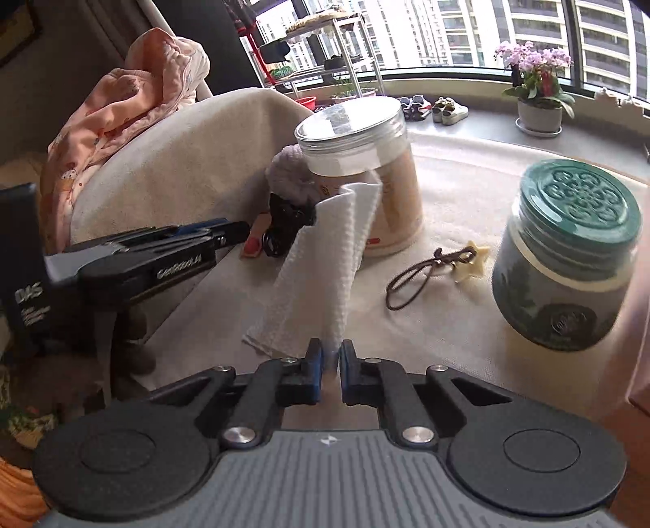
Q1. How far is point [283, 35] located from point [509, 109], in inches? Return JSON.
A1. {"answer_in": 63.9}

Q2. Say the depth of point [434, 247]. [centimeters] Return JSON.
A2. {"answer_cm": 21.8}

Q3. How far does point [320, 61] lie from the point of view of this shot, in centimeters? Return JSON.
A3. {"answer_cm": 210.3}

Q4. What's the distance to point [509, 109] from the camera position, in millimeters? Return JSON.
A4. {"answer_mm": 1415}

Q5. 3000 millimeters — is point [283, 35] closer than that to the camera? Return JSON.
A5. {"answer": true}

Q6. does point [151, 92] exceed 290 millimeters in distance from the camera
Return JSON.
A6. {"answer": true}

